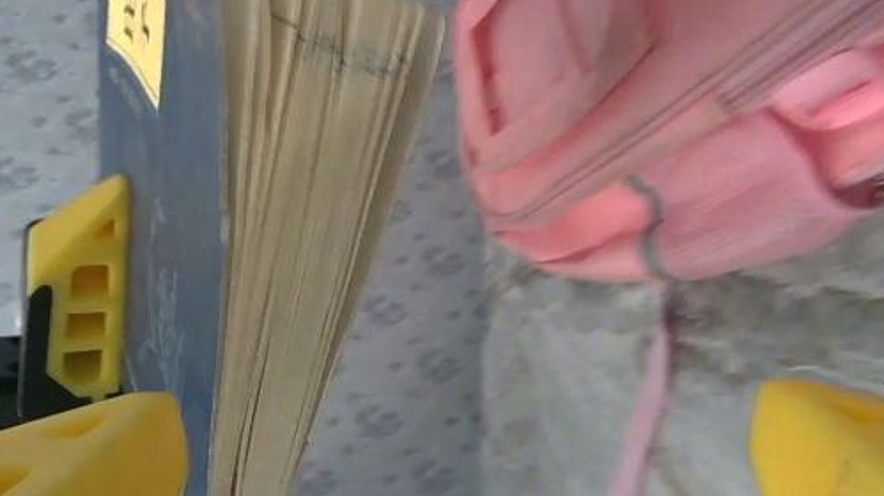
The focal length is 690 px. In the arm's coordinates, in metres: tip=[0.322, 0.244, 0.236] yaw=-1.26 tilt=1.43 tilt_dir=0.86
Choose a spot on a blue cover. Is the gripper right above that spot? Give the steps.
Blue cover: at (167, 147)
Where the gripper would land: right of the image
Error right in the image ≈ -0.047 m
Error up in the image ≈ 0.066 m
Image right, in the arm's axes = (cos(yaw), sin(yaw)) = (cos(-1.26), sin(-1.26)) = (0.306, -0.952)
Image up, in the arm's axes = (-sin(yaw), cos(yaw)) = (0.952, 0.306)
Move = error right * image right + error up * image up = -0.047 * (0.306, -0.952) + 0.066 * (0.952, 0.306) = (0.048, 0.065) m
Target = tip + move = (0.322, 0.244) + (0.048, 0.065) = (0.370, 0.309) m
Length of the move = sqrt(0.048^2 + 0.065^2) = 0.081 m
Lined up (within 0.02 m)? 0.081 >= 0.02, so no
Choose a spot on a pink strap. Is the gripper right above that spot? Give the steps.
Pink strap: at (656, 387)
Where the gripper would land: right of the image
Error right in the image ≈ -0.290 m
Error up in the image ≈ 0.085 m
Image right, in the arm's axes = (cos(yaw), sin(yaw)) = (cos(-1.26), sin(-1.26)) = (0.306, -0.952)
Image up, in the arm's axes = (-sin(yaw), cos(yaw)) = (0.952, 0.306)
Move = error right * image right + error up * image up = -0.290 * (0.306, -0.952) + 0.085 * (0.952, 0.306) = (-0.008, 0.302) m
Target = tip + move = (0.322, 0.244) + (-0.008, 0.302) = (0.314, 0.546) m
Length of the move = sqrt((-0.008)^2 + 0.302^2) = 0.302 m
Lined up (within 0.02 m)? 0.302 >= 0.02, so no
